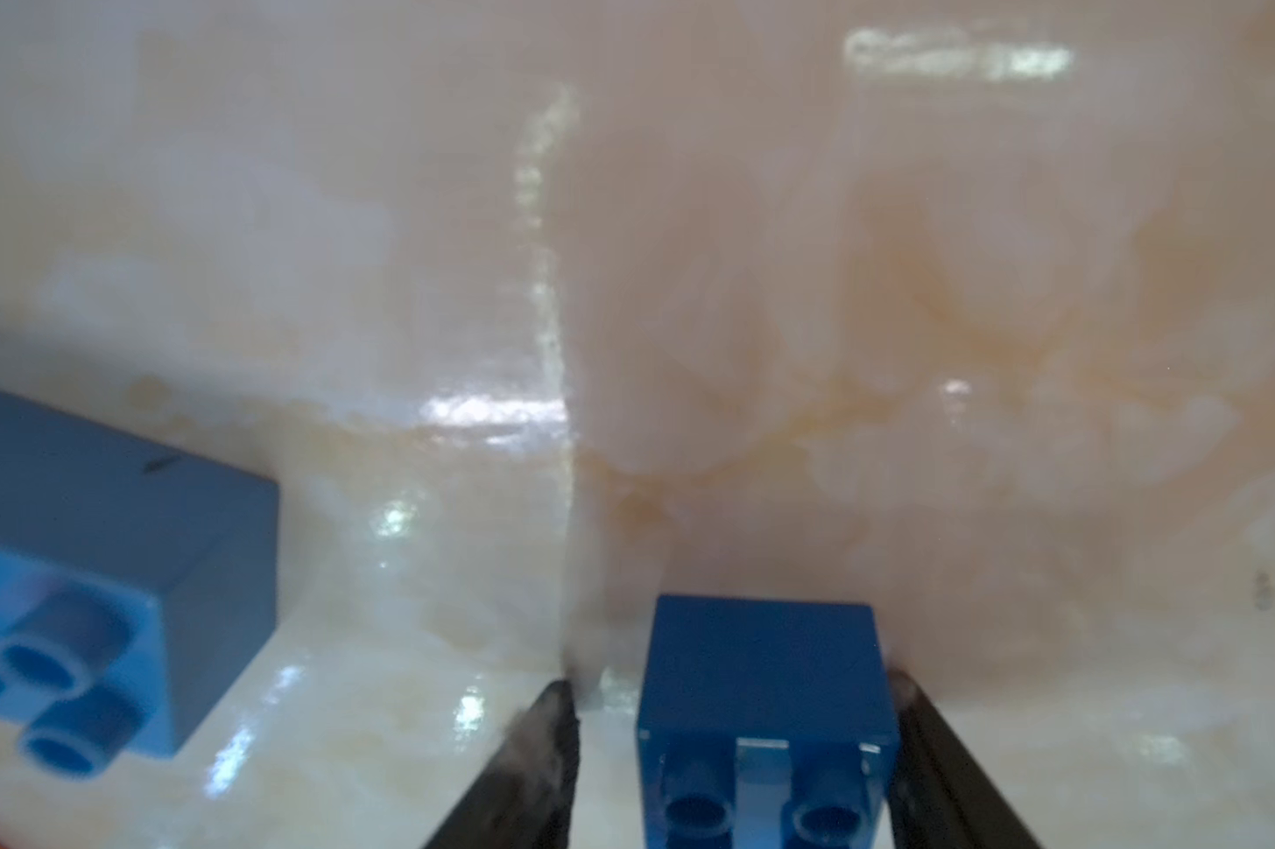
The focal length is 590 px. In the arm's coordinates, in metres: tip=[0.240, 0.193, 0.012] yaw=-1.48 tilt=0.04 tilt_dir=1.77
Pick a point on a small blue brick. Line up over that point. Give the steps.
Small blue brick: pixel (768, 732)
Going straight down, the gripper lands at: (725, 717)
Error right in the picture ≈ 0.005 m
Error up in the picture ≈ 0.022 m (measured in the arm's xy plane; from this camera angle, the point appears below the landing spot)
Picture right, in the arm's axes = (cos(yaw), sin(yaw)) = (cos(-1.48), sin(-1.48)) = (0.091, -0.996)
Picture up, in the arm's axes = (-sin(yaw), cos(yaw)) = (0.996, 0.091)
Move = error right × picture right + error up × picture up = 0.005 × (0.091, -0.996) + 0.022 × (0.996, 0.091) = (0.022, -0.003) m
Goal = tip + move = (0.240, 0.193) + (0.022, -0.003) = (0.262, 0.190) m
Length of the move = √(0.022² + (-0.003)²) = 0.022 m
Lined up to begin with (within 0.02 m)? 0.022 ≥ 0.02, so no
